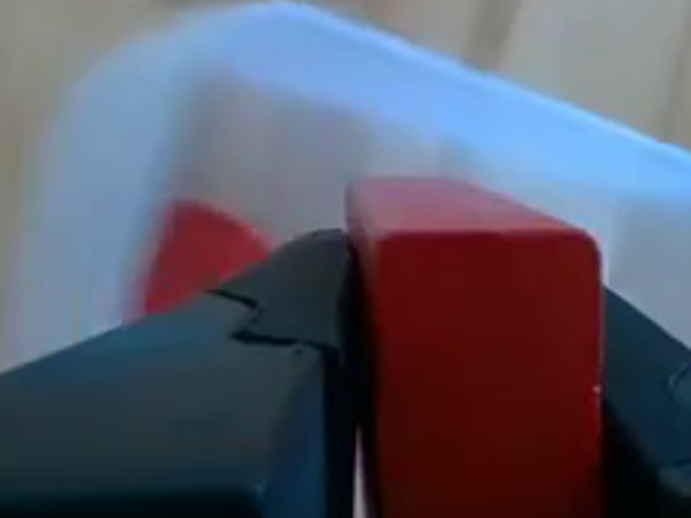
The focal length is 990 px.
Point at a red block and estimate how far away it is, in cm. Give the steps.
Location: (482, 272)
Endpoints: (372, 417), (598, 417)
Apparent size = 598 − 372 = 226 px
Actual size ≈ 1.5 cm
Distance from the camera = focal length × actual size / apparent size = 990 × 1.5 / 226 = 6.6 cm
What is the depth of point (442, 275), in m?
0.063
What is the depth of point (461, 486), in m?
0.063
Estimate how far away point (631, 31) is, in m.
0.280
